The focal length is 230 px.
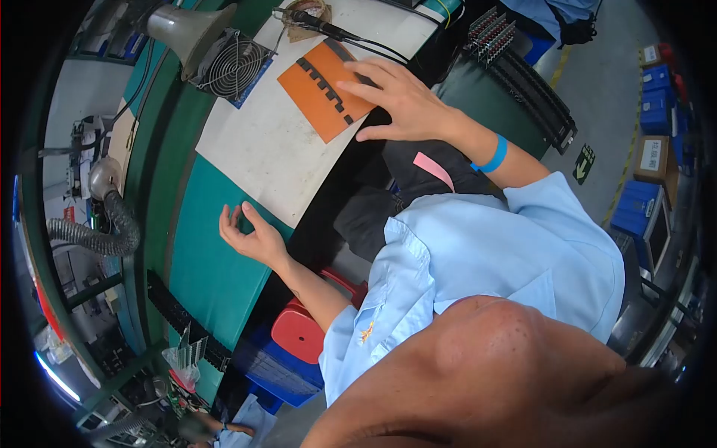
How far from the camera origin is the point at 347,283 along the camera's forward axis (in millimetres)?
1120

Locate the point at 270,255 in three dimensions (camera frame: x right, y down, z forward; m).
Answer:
(-0.162, 0.059, 0.372)

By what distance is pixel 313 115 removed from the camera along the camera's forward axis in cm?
35.4

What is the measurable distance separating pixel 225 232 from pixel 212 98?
30.4 centimetres

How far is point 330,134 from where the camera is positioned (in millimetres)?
357

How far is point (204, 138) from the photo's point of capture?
15.41 inches

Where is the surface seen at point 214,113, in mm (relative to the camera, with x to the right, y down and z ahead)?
(-324, -232, 378)

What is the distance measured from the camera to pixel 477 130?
0.283 m

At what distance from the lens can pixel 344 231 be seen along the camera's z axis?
0.632 m

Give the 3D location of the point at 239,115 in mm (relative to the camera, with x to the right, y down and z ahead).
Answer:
(-250, -211, 373)

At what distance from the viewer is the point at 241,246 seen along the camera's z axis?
352mm

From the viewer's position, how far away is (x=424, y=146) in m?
0.508

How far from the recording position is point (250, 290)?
0.458 m

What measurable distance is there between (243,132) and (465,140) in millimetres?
392
